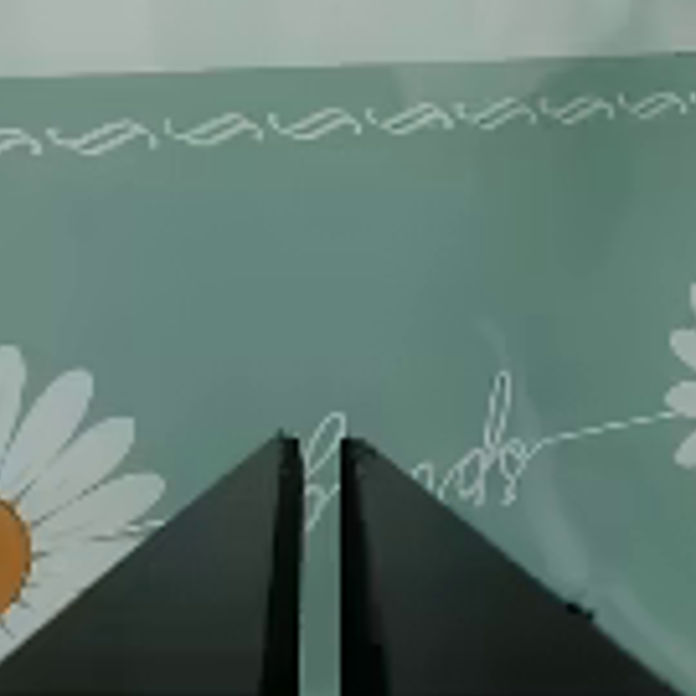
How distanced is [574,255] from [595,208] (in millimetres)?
20

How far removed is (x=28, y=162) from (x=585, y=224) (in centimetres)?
19.7

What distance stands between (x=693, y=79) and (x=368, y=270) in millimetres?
159

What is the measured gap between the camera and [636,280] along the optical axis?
450 millimetres

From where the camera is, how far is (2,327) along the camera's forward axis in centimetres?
34.7

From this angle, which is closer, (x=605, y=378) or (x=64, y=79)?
(x=64, y=79)

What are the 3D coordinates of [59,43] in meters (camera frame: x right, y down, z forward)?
(-0.084, -0.088, 0.356)

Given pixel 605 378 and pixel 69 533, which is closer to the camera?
pixel 69 533

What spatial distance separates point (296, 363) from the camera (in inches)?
15.26

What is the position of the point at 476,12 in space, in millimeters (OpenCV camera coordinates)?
(44, -115, 422)

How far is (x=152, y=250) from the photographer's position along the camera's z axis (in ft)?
1.20

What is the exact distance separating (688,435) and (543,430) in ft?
0.21

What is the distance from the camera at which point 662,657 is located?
17.75 inches

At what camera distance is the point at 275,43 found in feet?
1.27

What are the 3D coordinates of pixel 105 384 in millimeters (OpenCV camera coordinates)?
(-70, 10, 360)

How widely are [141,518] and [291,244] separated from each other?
0.313ft

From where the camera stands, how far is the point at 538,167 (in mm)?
432

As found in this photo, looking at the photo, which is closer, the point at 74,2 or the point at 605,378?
the point at 74,2

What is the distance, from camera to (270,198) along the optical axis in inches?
15.16

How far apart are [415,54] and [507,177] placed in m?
0.05

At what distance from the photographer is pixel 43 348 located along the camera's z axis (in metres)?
0.35
